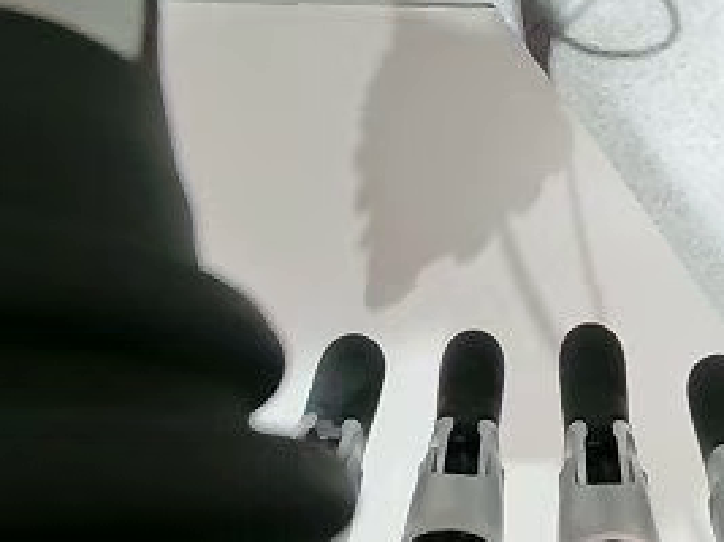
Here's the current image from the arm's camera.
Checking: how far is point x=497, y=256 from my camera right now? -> 293 mm
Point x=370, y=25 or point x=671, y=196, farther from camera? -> Point x=671, y=196
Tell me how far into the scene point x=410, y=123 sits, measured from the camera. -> 302 mm
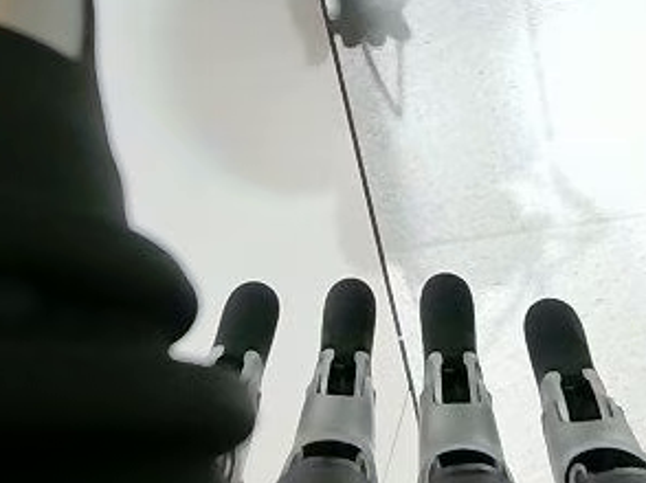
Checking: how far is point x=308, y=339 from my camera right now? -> 403 mm
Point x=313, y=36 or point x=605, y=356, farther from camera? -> Point x=605, y=356
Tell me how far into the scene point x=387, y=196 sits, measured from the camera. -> 638 mm
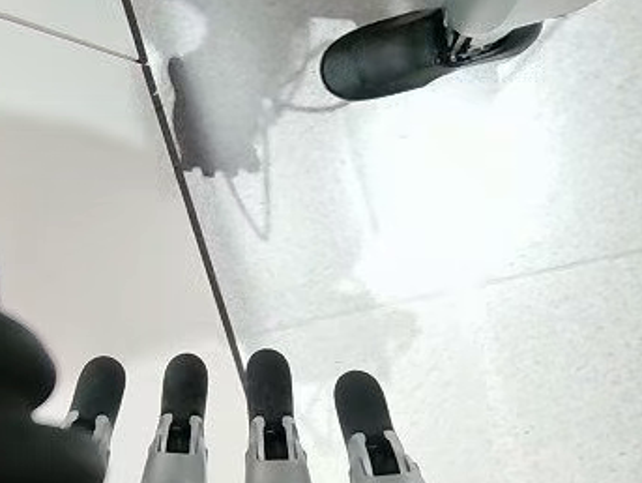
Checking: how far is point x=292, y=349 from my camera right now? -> 626 mm
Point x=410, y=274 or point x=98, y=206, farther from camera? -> Point x=410, y=274
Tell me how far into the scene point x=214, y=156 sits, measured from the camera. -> 585 mm
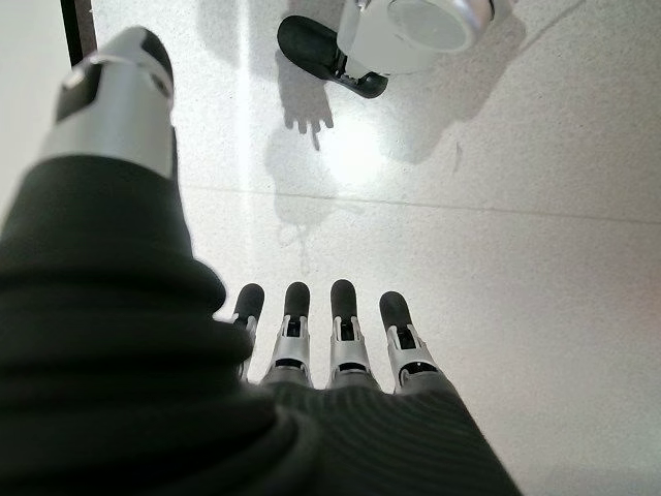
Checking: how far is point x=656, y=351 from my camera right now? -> 745 mm
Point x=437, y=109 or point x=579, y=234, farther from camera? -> Point x=579, y=234
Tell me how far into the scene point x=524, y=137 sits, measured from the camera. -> 569 mm
